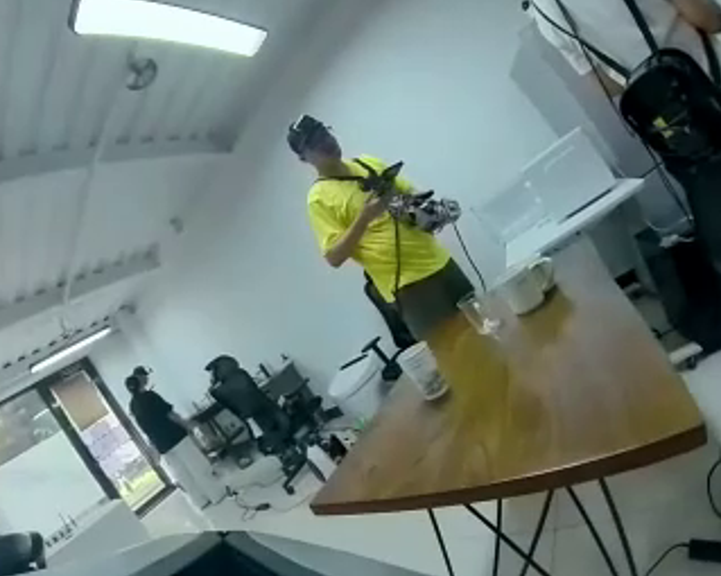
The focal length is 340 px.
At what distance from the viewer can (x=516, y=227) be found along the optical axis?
1836mm

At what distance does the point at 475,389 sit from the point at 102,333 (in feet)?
15.187

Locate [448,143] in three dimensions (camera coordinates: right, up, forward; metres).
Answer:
(0.623, 0.964, 2.412)

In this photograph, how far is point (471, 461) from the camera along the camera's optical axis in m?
0.468

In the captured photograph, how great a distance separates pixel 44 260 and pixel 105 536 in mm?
2883

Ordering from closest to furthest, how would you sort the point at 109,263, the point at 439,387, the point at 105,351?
the point at 439,387, the point at 109,263, the point at 105,351

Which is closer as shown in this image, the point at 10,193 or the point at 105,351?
the point at 10,193

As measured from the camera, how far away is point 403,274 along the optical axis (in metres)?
1.645

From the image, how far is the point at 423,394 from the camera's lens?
75.9 cm

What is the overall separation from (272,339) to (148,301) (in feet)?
7.541

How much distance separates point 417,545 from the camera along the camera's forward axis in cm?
129.0

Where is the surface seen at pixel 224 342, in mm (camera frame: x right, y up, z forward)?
(-1582, -621, 3796)

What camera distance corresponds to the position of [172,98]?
220.4 cm

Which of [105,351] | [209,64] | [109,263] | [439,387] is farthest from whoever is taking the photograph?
[105,351]

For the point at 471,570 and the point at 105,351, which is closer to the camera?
the point at 471,570

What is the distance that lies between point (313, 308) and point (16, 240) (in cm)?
266.6

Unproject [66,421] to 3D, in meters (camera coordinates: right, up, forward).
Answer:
(-3.843, -1.710, 3.120)

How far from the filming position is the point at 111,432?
3497 mm

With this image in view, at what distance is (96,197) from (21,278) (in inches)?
43.13

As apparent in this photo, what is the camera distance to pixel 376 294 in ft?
8.867

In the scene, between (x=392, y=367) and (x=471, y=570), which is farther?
(x=392, y=367)

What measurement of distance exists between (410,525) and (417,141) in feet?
7.693

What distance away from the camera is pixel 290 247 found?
3109 mm
